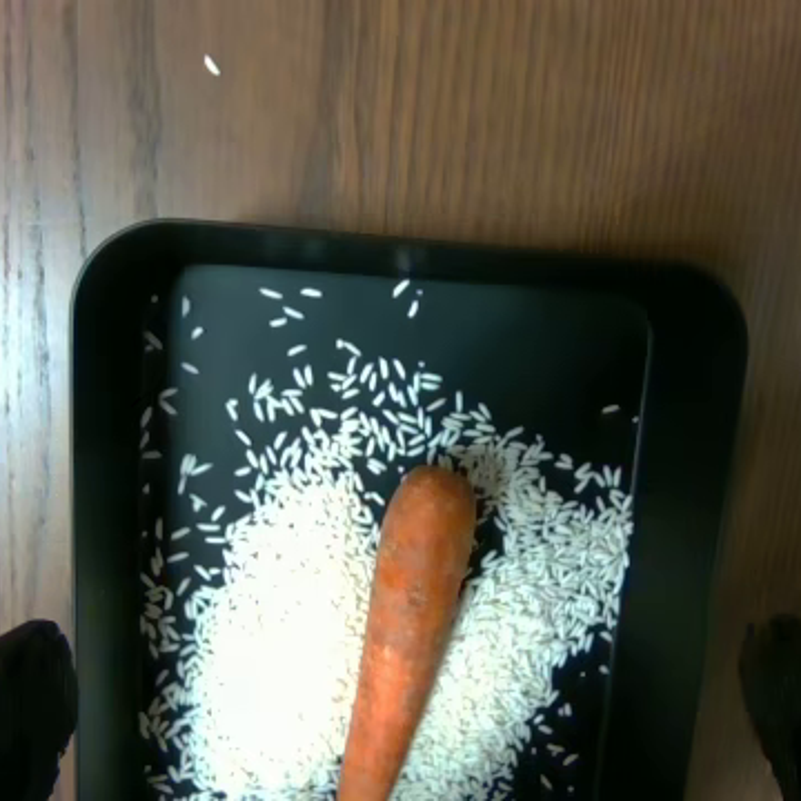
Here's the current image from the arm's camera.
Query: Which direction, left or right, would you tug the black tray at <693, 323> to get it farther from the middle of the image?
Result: Right
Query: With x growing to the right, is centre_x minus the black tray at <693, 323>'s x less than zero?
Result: Yes
